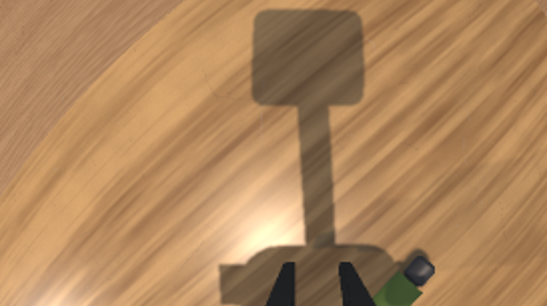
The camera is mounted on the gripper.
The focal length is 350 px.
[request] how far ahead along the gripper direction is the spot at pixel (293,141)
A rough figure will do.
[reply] 40 millimeters.
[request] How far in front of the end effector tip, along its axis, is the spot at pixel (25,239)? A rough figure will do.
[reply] 8 millimeters.
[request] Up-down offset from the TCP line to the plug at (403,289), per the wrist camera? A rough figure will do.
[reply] Down 12 millimeters.
